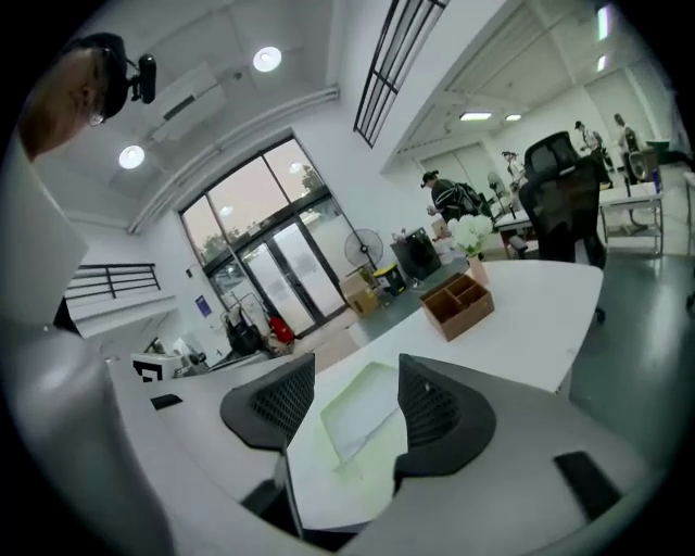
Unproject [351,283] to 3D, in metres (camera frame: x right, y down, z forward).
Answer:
(-0.091, 0.146, 3.247)

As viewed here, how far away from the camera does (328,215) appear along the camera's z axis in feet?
11.659

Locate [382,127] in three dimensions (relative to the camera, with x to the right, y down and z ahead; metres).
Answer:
(0.489, -2.729, 2.369)

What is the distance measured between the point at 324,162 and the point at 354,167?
68.9cm

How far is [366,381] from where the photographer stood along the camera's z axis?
0.478 m

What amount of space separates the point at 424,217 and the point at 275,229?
3430 mm

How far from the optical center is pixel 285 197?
3333 millimetres

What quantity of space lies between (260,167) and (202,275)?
2.855m

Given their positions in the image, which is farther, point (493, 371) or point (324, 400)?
point (324, 400)

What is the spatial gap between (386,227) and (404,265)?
97.1 centimetres

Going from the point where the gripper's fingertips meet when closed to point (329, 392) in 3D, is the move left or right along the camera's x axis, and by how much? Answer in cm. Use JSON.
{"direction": "left", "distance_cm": 9.1}

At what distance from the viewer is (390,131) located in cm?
230.2

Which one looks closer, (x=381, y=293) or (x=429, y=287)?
(x=429, y=287)

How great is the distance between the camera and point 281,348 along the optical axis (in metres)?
3.048

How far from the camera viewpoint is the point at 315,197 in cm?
341.1

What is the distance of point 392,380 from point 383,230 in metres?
3.371

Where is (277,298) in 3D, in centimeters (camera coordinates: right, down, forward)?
(-174.6, 47.8, 343.0)

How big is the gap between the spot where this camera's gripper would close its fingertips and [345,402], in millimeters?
476

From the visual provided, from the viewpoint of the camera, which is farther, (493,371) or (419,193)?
(419,193)

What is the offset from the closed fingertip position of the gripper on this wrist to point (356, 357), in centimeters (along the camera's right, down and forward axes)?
(1.0, 29.3, 55.0)

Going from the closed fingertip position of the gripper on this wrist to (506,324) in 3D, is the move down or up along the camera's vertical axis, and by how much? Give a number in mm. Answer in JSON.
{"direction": "down", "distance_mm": 81}

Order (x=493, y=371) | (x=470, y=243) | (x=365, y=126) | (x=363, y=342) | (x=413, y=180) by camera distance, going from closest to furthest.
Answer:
(x=493, y=371) → (x=470, y=243) → (x=363, y=342) → (x=365, y=126) → (x=413, y=180)

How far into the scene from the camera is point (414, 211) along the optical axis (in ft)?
11.739

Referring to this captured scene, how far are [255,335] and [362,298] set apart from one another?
6.244ft

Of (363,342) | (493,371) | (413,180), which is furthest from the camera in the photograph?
(413,180)

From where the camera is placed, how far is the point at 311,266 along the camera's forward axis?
11.582 feet

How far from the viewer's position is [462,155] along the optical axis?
3.698m
